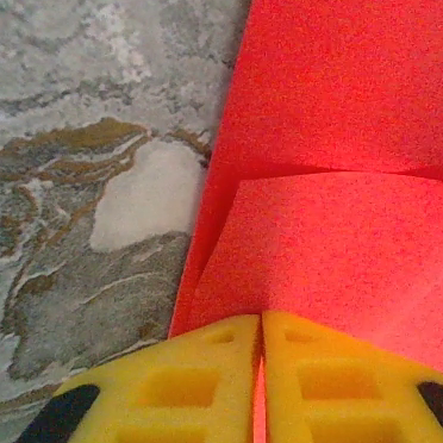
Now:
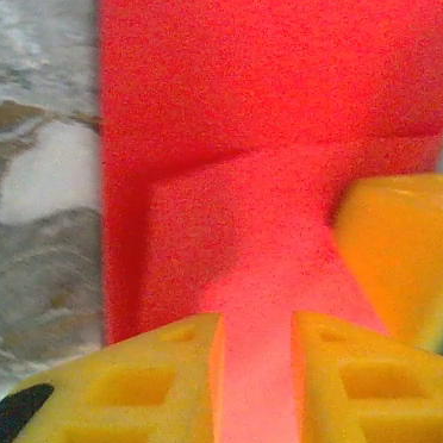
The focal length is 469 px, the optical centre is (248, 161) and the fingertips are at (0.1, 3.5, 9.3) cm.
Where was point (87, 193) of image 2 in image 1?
[181, 216]
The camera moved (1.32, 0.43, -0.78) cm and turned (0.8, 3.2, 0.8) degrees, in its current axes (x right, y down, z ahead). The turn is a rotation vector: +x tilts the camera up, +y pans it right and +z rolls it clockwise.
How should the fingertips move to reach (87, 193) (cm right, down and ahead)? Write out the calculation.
Match in image 1: (181, 216)
Lens distortion: small
Corrected for the turn = (181, 216) rotated by (-0.8, -3.2, -0.8) degrees = (155, 224)
Disparity in x = 155 - 87 = 68 px
Pixels from centre = 155 - 248 = -93 px
Depth = (focal length × move right - pixels from centre × move ahead) / disparity = (469 × 1.32 - (-93) × (-0.78)) / 68 = (619.08 - 72.54) / 68 = 546.54 / 68 = 8.0 cm
Right of the camera = (x - centre x) × depth / focal length = (87 - 248) × 8.0 / 469 = -2.7 cm
Down from the camera = (y - centre y) × depth / focal length = (193 - 161) × 8.0 / 469 = 0.5 cm
Offset = (right, down, depth) - fingertips = (-2.7, 0.5, 8.0) - (0.1, 3.5, 9.3) = (-2.8, -3.0, -1.3) cm
Would closing now pinch that exact spot? no
